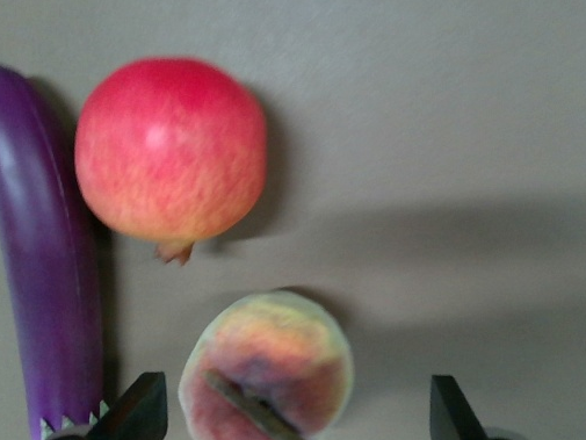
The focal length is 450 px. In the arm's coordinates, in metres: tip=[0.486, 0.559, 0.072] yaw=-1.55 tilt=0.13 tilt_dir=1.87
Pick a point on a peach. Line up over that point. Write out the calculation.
Peach: at (266, 383)
Spot straight below the gripper: (310, 364)
Gap right in the picture ~ -0.018 m
Gap up in the picture ~ -0.007 m
Picture right, in the arm's axes = (cos(yaw), sin(yaw)) = (cos(-1.55), sin(-1.55)) = (0.021, -1.000)
Picture up, in the arm's axes = (-sin(yaw), cos(yaw)) = (1.000, 0.021)
Move = gap right * picture right + gap up * picture up = -0.018 * (0.021, -1.000) + (-0.007) * (1.000, 0.021) = (-0.007, 0.018) m
Goal = tip + move = (0.486, 0.559) + (-0.007, 0.018) = (0.479, 0.577) m
Distance to move = sqrt((-0.007)**2 + 0.018**2) = 0.019 m
Already lined up (within 0.02 m)? 0.019 < 0.02, so yes
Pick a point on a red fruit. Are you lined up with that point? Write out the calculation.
Red fruit: at (171, 153)
Spot straight below the gripper: (310, 364)
Gap right in the picture ~ -0.044 m
Gap up in the picture ~ 0.085 m
Picture right, in the arm's axes = (cos(yaw), sin(yaw)) = (cos(-1.55), sin(-1.55)) = (0.021, -1.000)
Picture up, in the arm's axes = (-sin(yaw), cos(yaw)) = (1.000, 0.021)
Move = gap right * picture right + gap up * picture up = -0.044 * (0.021, -1.000) + 0.085 * (1.000, 0.021) = (0.084, 0.046) m
Goal = tip + move = (0.486, 0.559) + (0.084, 0.046) = (0.570, 0.605) m
Distance to move = sqrt(0.084**2 + 0.046**2) = 0.096 m
Lined up (within 0.02 m)? 0.096 >= 0.02, so no
